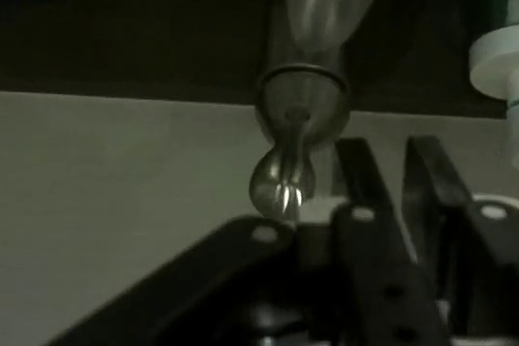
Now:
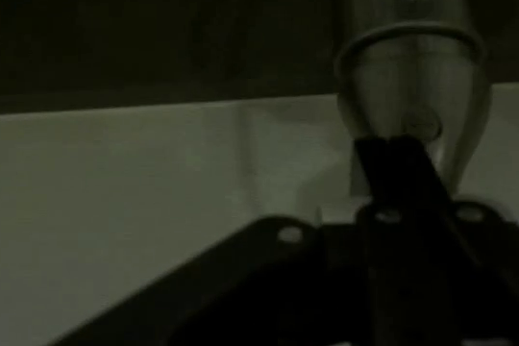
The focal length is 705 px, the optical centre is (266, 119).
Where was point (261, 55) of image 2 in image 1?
[222, 71]
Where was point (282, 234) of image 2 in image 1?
on the gripper
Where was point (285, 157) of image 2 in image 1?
[229, 146]
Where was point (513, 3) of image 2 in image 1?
[402, 57]
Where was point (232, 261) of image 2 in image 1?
on the gripper
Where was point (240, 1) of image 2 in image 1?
[212, 31]
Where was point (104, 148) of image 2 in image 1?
[100, 125]
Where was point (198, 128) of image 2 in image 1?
[170, 118]
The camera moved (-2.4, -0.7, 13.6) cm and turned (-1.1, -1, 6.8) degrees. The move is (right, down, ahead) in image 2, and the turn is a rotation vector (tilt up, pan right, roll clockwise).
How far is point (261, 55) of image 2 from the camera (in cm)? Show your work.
Match in image 1: (222, 71)
Lens distortion: small
Without the rotation = (222, 71) rotated by (1.1, 1, -6.8) degrees = (228, 62)
Disparity in x = 228 - 261 = -33 px
Pixels from centre = 228 - 266 = -38 px
Depth = (focal length * move right - pixels from centre * move ahead) / disparity = (705 * (-2.4) - (-38) * 13.6) / (-33) = (-1692 - (-516.8)) / (-33) = -1175.2 / (-33) = 35.6 cm
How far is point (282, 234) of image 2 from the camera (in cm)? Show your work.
Match in image 1: it moves with the camera, so can't triangulate
Depth by eye ≈ 11.9 cm
